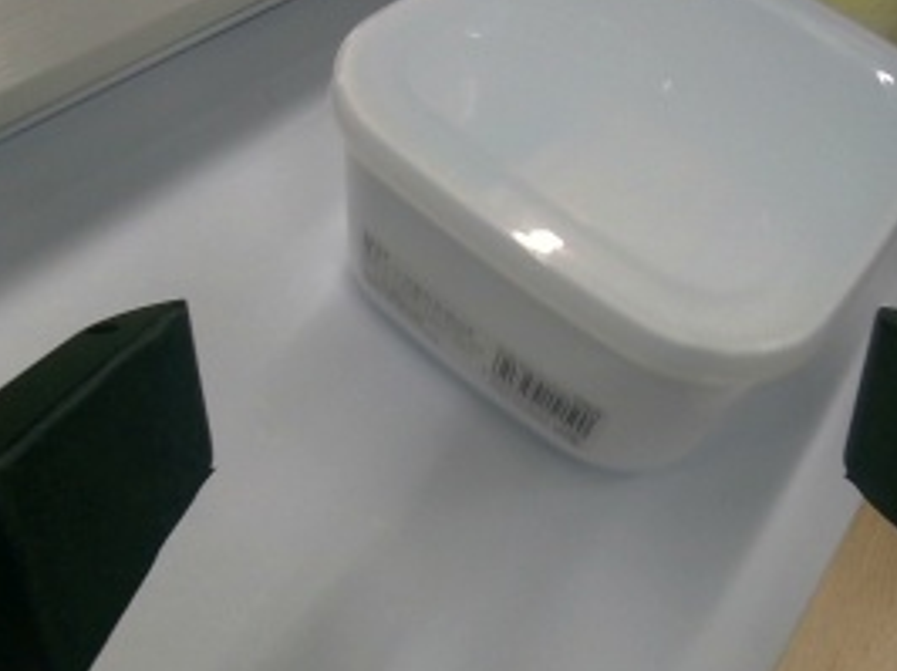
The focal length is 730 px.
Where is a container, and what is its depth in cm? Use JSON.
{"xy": [645, 143], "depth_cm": 14.8}
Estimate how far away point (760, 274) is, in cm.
13.5
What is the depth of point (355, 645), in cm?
15.0
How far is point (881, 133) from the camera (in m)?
0.161
